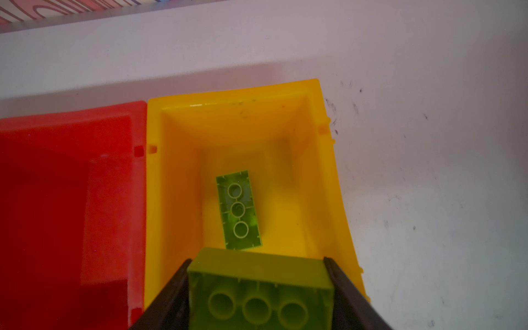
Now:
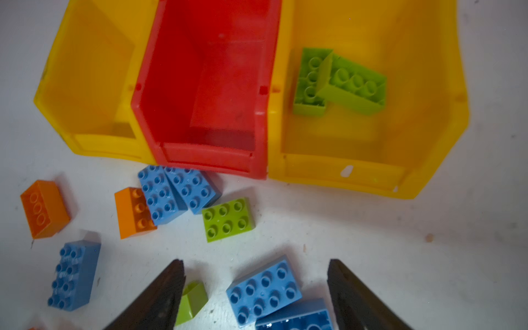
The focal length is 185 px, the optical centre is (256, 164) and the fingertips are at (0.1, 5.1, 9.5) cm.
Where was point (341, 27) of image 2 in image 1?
[239, 139]
